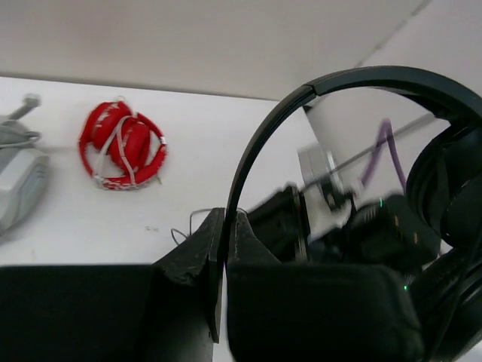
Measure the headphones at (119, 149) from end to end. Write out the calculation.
Actual size: about 14.0 cm
Edges: (84, 125), (156, 174)
Size in the image = sqrt((156 - 84)^2 + (174 - 125)^2) = 87 px
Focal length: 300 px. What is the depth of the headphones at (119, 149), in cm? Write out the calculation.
Distance from the camera = focal length * actual size / size in the image = 300 * 14.0 / 87 = 48.3 cm
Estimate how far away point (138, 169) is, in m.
0.518
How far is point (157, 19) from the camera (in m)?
0.493
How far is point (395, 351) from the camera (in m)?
0.030
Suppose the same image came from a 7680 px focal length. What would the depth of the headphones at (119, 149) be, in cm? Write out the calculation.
Distance from the camera = focal length * actual size / size in the image = 7680 * 14.0 / 87 = 1235.9 cm
